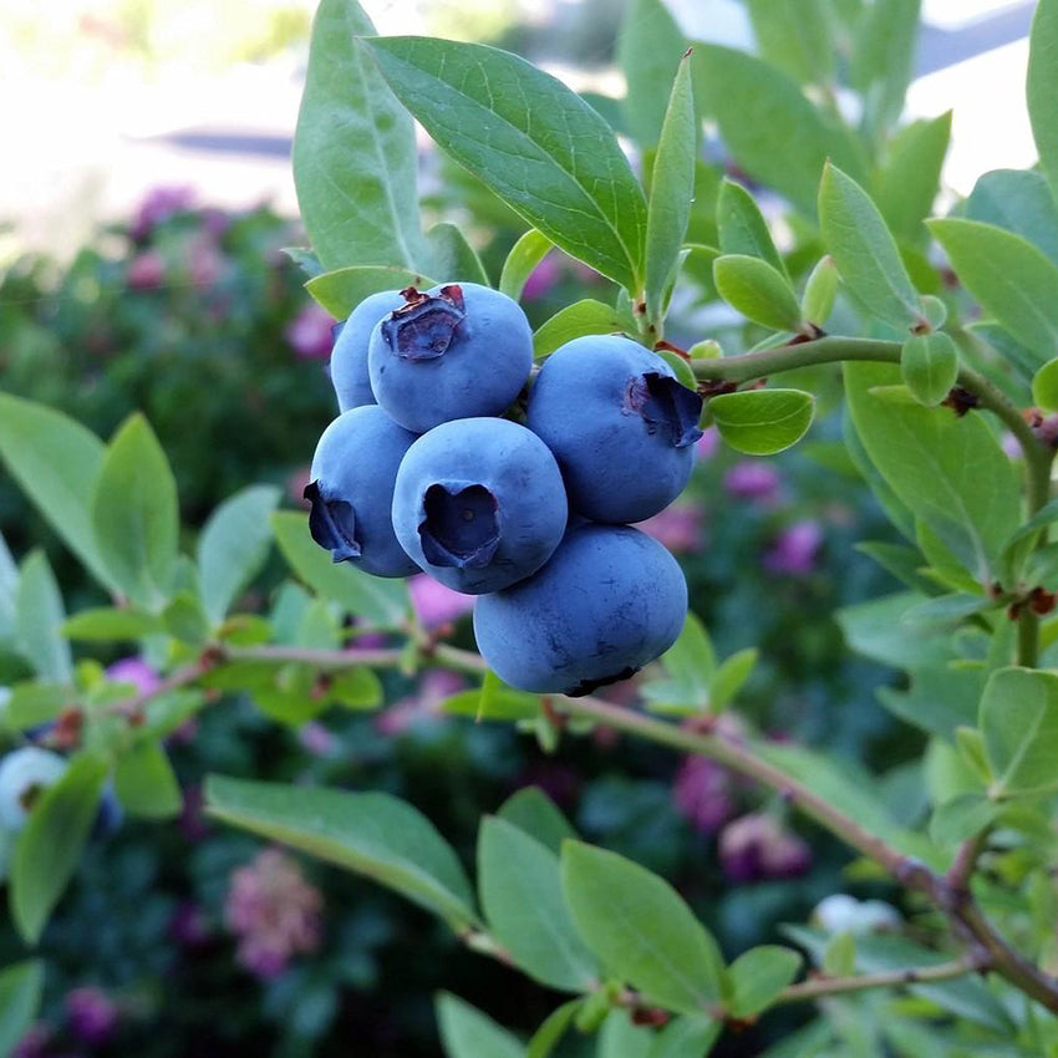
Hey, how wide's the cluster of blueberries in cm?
roughly 3.6cm
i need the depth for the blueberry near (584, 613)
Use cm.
roughly 15.9cm
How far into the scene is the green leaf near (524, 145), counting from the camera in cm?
roughly 16.5cm
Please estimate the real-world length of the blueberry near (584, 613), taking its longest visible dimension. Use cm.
roughly 1.7cm
